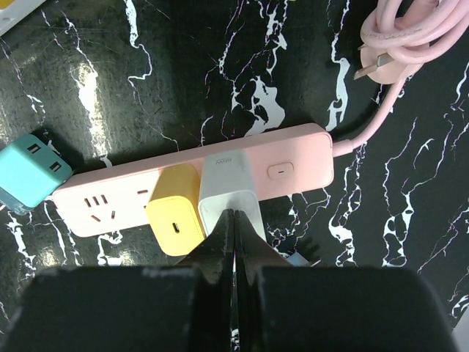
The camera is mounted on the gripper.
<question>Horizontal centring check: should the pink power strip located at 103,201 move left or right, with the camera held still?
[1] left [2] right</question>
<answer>[2] right</answer>
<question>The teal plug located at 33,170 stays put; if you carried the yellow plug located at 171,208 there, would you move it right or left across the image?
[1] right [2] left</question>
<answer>[2] left</answer>
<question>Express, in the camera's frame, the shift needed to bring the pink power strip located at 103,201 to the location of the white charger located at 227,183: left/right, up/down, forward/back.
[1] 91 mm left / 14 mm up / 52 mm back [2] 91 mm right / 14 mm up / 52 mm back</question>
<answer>[2] 91 mm right / 14 mm up / 52 mm back</answer>
